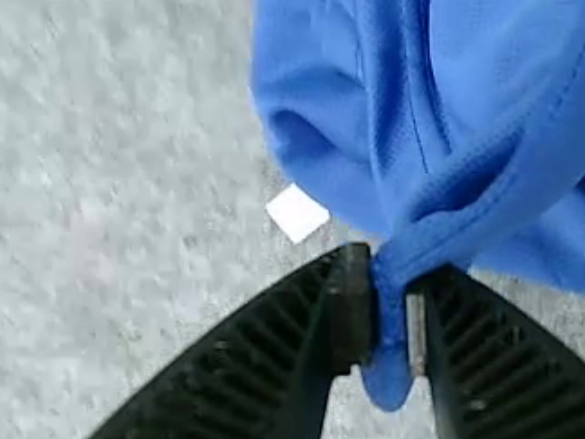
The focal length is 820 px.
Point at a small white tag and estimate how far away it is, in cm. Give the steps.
Position in the image: (293, 208)
Edge pixels: (280, 192), (313, 230)
Size in pixels = sqrt((313 - 280)^2 + (230 - 192)^2) = 50 px
Physical size: about 1.6 cm
Depth = focal length * physical size / size in pixels = 820 * 1.6 / 50 = 26.2 cm
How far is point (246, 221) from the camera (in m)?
0.259
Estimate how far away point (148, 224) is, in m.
0.261
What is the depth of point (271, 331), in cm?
11.1
